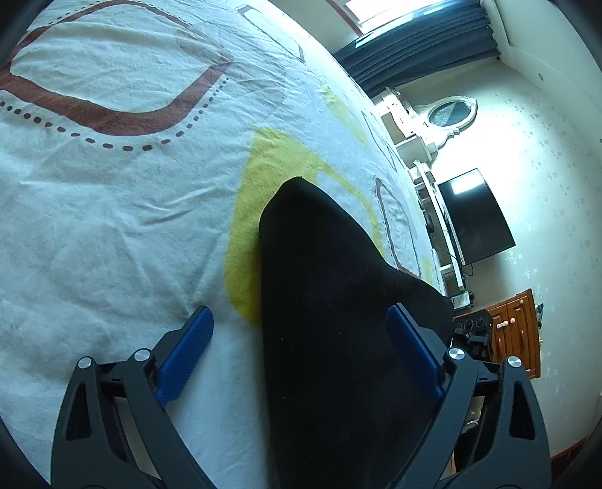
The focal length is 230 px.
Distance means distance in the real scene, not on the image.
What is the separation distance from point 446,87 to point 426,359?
352.4 cm

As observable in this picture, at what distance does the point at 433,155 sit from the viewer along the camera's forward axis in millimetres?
2127

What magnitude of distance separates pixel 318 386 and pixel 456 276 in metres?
1.756

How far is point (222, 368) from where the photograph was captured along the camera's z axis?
0.310 feet

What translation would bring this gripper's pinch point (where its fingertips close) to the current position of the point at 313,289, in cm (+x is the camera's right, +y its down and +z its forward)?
(0.9, -0.7, 1.1)

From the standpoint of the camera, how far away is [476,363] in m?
0.061

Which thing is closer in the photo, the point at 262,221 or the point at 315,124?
the point at 262,221

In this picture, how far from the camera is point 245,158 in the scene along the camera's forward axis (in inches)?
6.42

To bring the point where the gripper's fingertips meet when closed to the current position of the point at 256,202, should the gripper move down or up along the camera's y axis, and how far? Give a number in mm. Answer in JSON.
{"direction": "up", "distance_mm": 63}

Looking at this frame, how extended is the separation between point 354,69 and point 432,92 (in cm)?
114.1

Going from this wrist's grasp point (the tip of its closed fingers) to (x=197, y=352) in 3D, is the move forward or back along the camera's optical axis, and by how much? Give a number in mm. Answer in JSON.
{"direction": "back", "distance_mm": 47}

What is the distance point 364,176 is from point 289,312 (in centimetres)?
33.7

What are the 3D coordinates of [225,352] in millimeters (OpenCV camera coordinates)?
(-36, 53, 100)

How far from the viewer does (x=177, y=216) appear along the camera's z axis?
0.104m

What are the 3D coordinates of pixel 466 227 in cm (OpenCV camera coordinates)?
(137.1, -13.5, 155.6)

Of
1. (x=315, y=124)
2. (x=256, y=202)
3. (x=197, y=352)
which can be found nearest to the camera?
(x=197, y=352)

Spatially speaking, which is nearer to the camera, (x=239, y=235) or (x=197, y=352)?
(x=197, y=352)

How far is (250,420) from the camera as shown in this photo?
0.092 m

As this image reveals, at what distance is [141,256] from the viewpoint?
0.083 m

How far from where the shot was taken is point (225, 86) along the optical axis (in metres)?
0.178

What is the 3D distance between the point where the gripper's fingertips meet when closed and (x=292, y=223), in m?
0.053

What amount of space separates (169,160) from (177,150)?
0.011 metres

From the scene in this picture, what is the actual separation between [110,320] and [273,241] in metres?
0.101

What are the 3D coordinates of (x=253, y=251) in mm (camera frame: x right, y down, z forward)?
(-29, 4, 138)

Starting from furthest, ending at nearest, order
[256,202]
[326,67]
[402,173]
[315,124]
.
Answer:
[402,173] → [326,67] → [315,124] → [256,202]

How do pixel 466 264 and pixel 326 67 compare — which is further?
pixel 466 264

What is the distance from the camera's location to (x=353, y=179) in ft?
1.126
